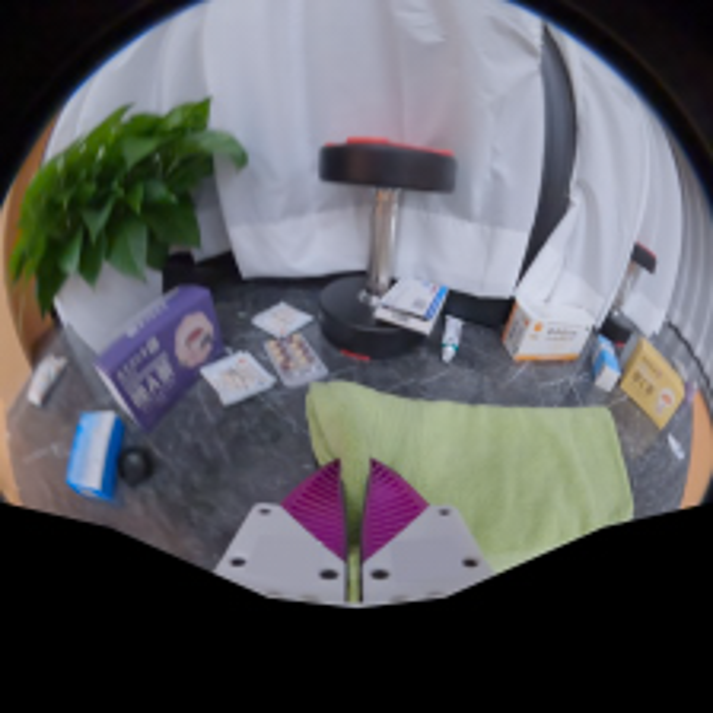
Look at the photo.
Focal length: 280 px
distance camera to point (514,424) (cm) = 25.4
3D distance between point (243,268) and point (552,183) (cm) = 52.8
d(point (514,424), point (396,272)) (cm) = 27.8
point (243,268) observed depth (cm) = 44.1
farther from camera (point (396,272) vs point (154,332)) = point (396,272)
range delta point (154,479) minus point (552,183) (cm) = -6.5
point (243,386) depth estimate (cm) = 31.2
